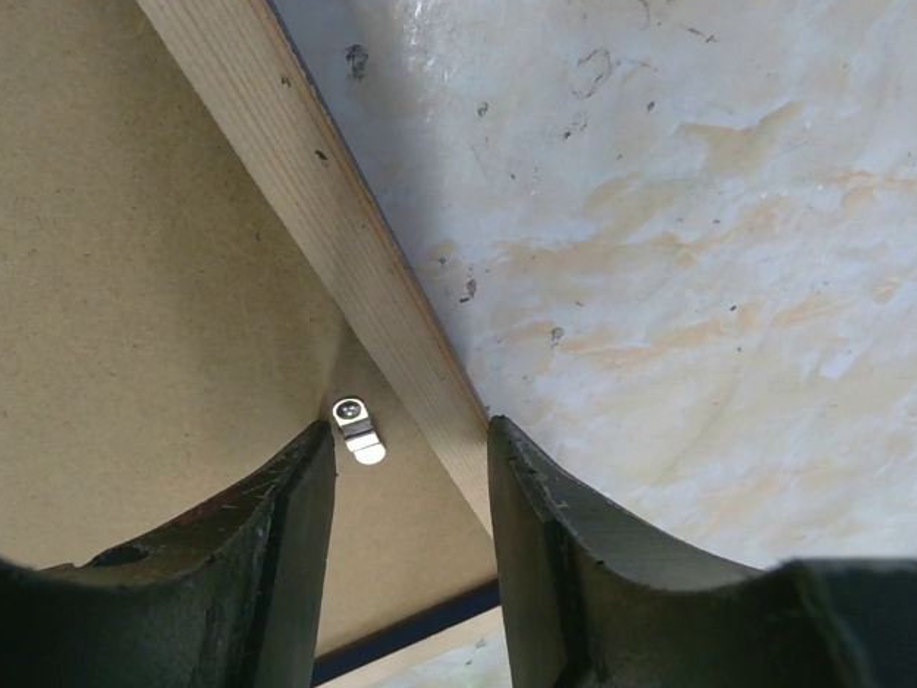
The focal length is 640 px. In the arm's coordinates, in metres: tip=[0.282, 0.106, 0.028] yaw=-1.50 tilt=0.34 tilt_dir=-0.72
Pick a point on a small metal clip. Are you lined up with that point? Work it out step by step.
Small metal clip: pixel (351, 415)
Spot straight below the gripper: (410, 427)
Error right in the image: about -0.013 m
Error up in the image: about 0.000 m
Image right, in the arm's axes = (cos(yaw), sin(yaw)) = (cos(-1.50), sin(-1.50)) = (0.071, -0.997)
Image up, in the arm's axes = (-sin(yaw), cos(yaw)) = (0.997, 0.071)
Move = error right * image right + error up * image up = -0.013 * (0.071, -0.997) + 0.000 * (0.997, 0.071) = (-0.001, 0.013) m
New position = tip + move = (0.282, 0.106) + (-0.001, 0.013) = (0.281, 0.119) m
Length of the move = sqrt((-0.001)^2 + 0.013^2) = 0.013 m
Lined up (within 0.02 m)? 0.013 < 0.02, so yes
